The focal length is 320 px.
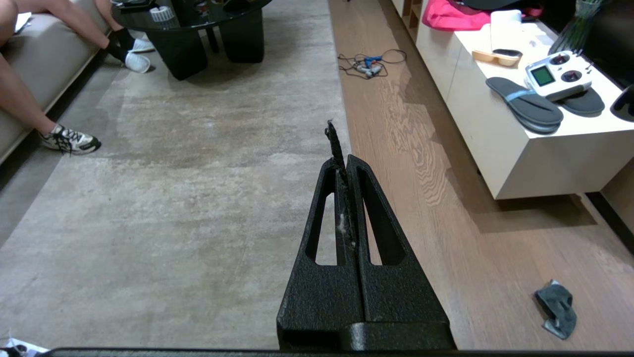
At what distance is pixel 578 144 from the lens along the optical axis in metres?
0.955

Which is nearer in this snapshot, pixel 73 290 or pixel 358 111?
pixel 73 290

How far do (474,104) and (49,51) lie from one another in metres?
2.088

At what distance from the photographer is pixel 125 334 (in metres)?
1.012

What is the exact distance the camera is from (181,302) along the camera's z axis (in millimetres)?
1067

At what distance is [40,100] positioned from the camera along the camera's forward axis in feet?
5.306

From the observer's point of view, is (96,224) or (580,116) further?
(96,224)

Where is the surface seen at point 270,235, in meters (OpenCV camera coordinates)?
(-0.176, 0.201, 1.211)

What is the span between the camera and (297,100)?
5.727ft

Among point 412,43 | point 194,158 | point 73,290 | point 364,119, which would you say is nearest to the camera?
point 73,290

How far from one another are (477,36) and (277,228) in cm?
108.0

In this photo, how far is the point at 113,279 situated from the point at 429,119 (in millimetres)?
1509

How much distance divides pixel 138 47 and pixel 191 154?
3.858 ft

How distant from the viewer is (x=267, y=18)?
7.942 ft

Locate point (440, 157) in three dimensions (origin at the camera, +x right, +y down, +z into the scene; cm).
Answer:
(54.6, -11.0, 142.5)

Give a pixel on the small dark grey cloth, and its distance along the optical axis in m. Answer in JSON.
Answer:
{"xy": [557, 307], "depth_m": 0.932}

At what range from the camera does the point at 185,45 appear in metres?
1.824

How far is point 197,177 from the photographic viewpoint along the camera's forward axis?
4.668 feet
